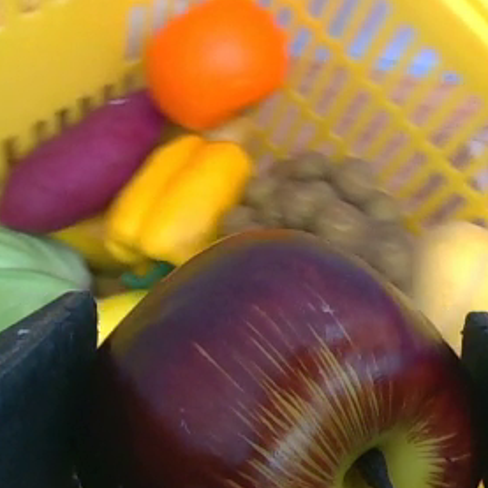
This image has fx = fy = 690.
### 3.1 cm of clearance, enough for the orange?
no

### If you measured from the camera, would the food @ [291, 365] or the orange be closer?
the food

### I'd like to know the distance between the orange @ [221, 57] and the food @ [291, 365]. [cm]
about 26.1 cm

